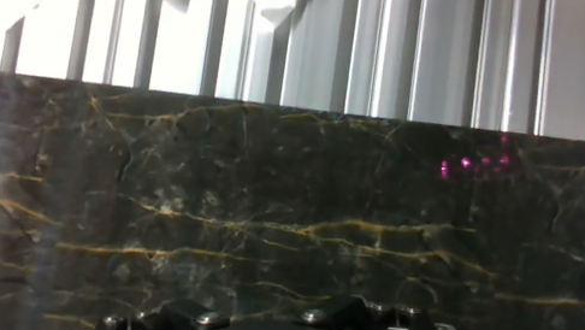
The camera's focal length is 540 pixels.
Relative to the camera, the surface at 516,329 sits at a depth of 32.3 cm.
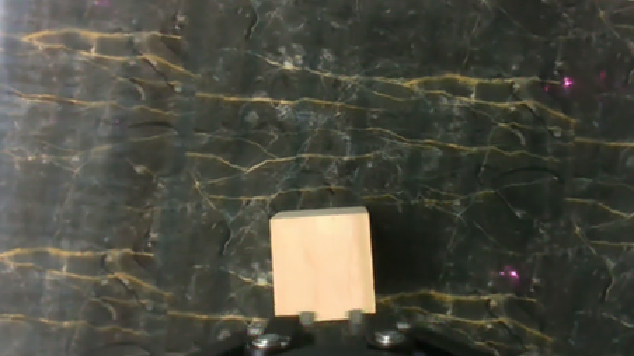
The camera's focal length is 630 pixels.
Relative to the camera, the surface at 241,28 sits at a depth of 42.0 cm.
